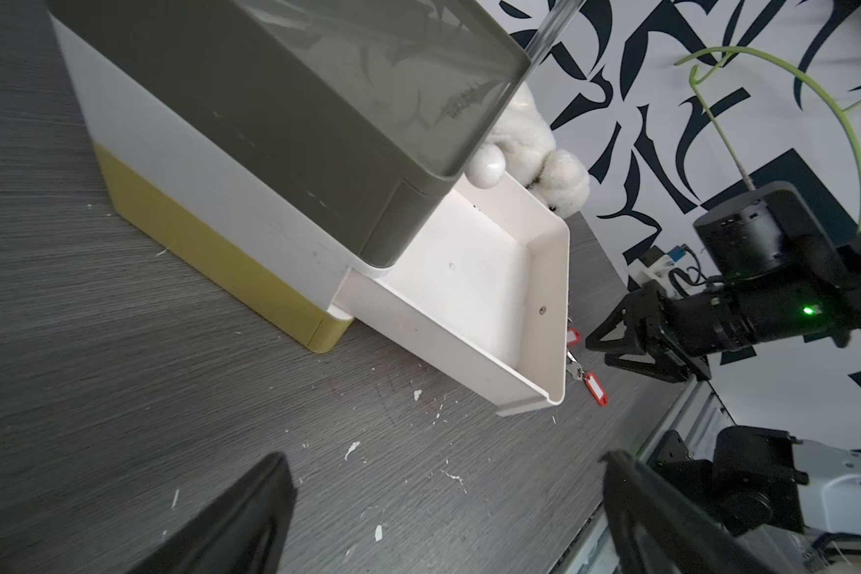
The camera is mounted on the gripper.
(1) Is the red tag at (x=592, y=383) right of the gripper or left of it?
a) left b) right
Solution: b)
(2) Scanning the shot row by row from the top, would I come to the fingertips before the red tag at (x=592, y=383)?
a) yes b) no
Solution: b)
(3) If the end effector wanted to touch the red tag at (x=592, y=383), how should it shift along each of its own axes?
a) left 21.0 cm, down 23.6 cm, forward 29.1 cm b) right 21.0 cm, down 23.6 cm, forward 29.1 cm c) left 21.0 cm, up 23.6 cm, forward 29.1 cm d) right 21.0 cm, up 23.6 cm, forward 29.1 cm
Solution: b)
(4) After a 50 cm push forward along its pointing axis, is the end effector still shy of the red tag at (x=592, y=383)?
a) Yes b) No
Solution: b)
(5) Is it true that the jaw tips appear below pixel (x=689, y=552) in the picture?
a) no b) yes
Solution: a)
